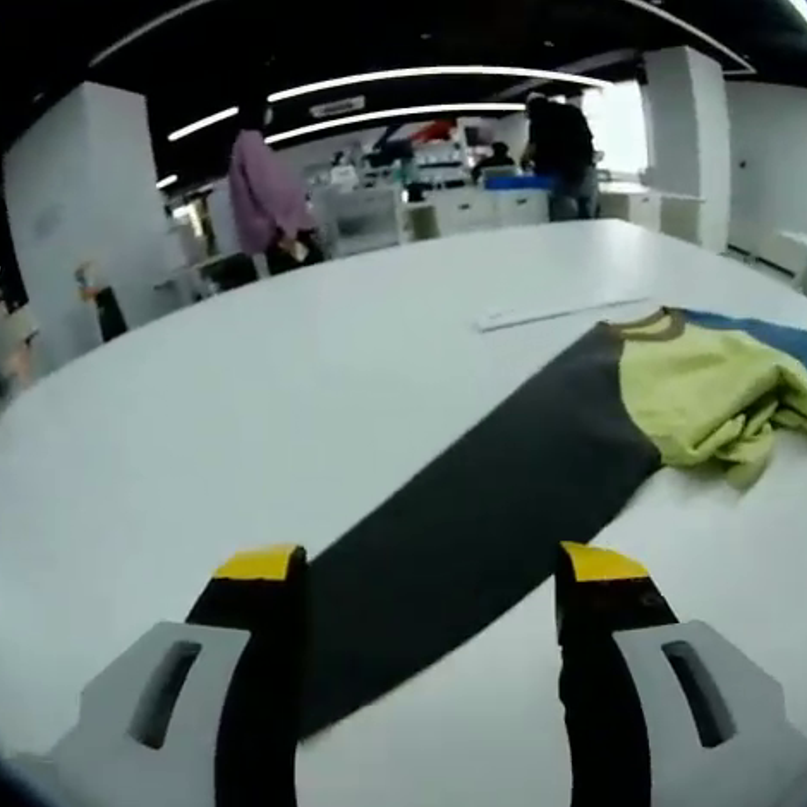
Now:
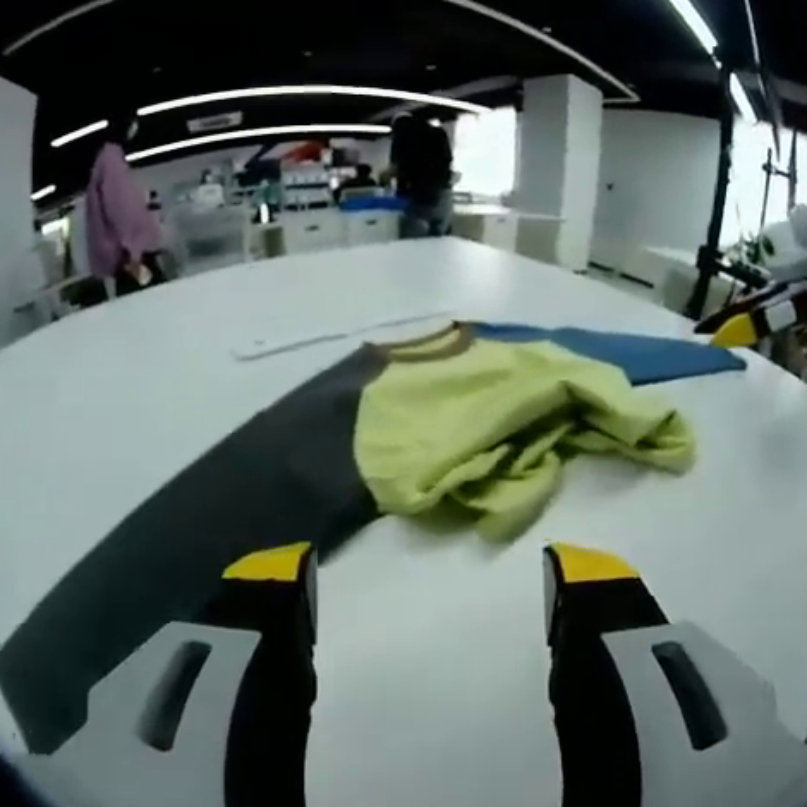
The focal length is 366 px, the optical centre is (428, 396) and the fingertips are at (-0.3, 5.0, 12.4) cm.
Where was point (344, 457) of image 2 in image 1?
[624, 418]
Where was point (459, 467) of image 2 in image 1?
[719, 429]
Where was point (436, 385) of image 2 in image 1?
[672, 362]
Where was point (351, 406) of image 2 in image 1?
[613, 375]
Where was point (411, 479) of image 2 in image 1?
[682, 438]
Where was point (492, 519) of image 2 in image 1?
[740, 470]
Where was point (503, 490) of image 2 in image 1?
[742, 449]
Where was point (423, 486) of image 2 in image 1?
[692, 443]
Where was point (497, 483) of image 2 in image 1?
[740, 443]
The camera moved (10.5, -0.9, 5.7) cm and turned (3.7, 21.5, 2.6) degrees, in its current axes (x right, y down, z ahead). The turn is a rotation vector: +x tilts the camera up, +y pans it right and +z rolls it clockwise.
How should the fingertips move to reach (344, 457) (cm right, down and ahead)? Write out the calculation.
Same point in image 1: (624, 418)
Lens distortion: too large to triangulate
Depth by eye ~ 23.8 cm
Right of the camera ~ -5.6 cm
Down from the camera ~ 4.1 cm
From the fingertips = (right, down, depth) - fingertips = (-5.6, 4.1, 23.8) - (-0.3, 5.0, 12.4) = (-5.3, -0.9, 11.4) cm
Between the fingers? no
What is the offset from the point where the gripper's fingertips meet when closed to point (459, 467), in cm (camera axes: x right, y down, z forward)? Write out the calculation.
Same point in image 1: (719, 429)
Lens distortion: too large to triangulate
Depth by eye ~ 20.3 cm
Right of the camera = (x - centre x) * depth / focal length = (459 - 428) * 20.3 / 366 = 1.7 cm
Down from the camera = (y - centre y) * depth / focal length = (467 - 396) * 20.3 / 366 = 3.9 cm
From the fingertips = (right, down, depth) - fingertips = (1.7, 3.9, 20.3) - (-0.3, 5.0, 12.4) = (2.0, -1.1, 7.9) cm
Between the fingers? no
